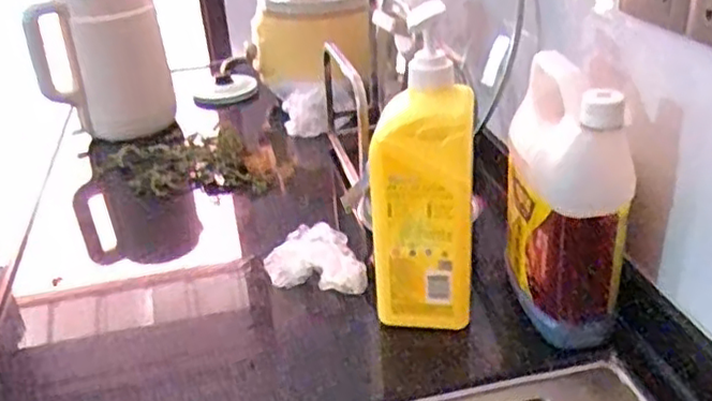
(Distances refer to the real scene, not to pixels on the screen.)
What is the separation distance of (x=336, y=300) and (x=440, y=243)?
0.490ft

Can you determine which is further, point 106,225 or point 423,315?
point 106,225

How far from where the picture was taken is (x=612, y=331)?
23.75 inches

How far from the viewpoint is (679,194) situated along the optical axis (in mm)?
556

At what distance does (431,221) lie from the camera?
1.981 ft

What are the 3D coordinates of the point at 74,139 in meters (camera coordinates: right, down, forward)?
(-0.431, -0.093, 1.096)

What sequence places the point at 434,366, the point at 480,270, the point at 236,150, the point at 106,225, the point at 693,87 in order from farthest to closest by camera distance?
1. the point at 106,225
2. the point at 236,150
3. the point at 480,270
4. the point at 434,366
5. the point at 693,87

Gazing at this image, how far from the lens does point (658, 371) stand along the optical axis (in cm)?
59.6

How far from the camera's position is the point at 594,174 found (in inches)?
21.52

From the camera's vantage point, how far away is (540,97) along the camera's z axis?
61.0cm

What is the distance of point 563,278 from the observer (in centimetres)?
59.3

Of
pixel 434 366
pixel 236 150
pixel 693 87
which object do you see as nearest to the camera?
pixel 693 87

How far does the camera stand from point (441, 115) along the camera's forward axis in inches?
21.65

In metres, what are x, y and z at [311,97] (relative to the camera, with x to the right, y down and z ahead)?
(-0.066, -0.154, 1.066)

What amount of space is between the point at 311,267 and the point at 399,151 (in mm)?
202

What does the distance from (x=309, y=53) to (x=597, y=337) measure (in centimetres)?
78.0

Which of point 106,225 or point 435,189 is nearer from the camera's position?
point 435,189

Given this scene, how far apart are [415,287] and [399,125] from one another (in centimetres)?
14.8

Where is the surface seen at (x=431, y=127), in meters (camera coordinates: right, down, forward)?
(0.058, -0.056, 0.550)

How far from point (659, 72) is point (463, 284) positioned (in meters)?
0.235

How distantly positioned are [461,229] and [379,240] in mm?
74

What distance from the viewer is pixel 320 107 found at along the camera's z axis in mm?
1073

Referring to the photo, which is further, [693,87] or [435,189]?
[435,189]
